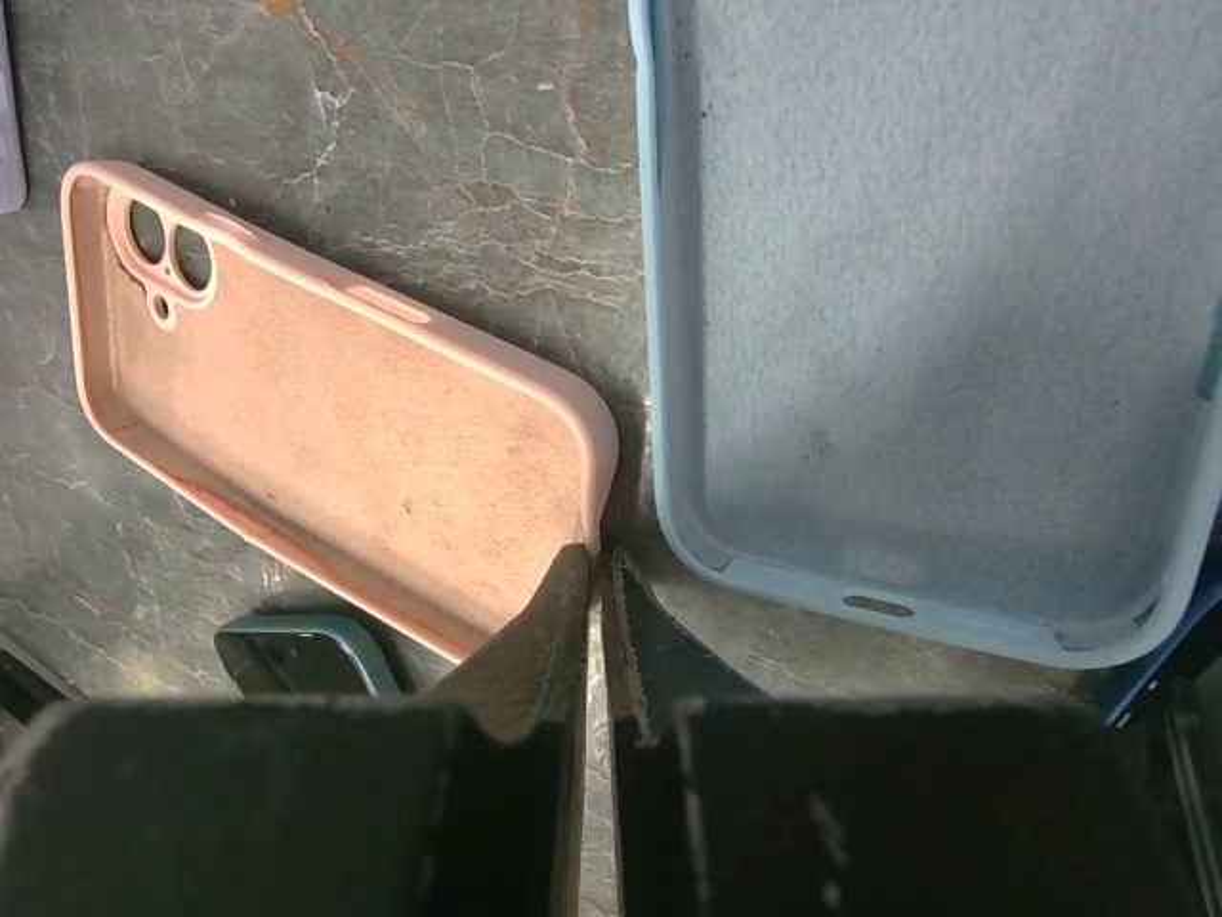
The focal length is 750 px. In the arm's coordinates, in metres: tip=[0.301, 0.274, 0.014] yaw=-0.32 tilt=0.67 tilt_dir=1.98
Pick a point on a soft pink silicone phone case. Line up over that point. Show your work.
Soft pink silicone phone case: at (413, 459)
Spot straight below the gripper: (597, 564)
Gap right in the picture ~ -0.046 m
Gap up in the picture ~ 0.014 m
Picture right, in the arm's axes = (cos(yaw), sin(yaw)) = (cos(-0.32), sin(-0.32)) = (0.949, -0.315)
Picture up, in the arm's axes = (-sin(yaw), cos(yaw)) = (0.315, 0.949)
Move = gap right * picture right + gap up * picture up = -0.046 * (0.949, -0.315) + 0.014 * (0.315, 0.949) = (-0.039, 0.028) m
New position = tip + move = (0.301, 0.274) + (-0.039, 0.028) = (0.262, 0.302) m
Length of the move = sqrt((-0.039)**2 + 0.028**2) = 0.048 m
Already lined up (within 0.02 m)? 0.048 >= 0.02, so no
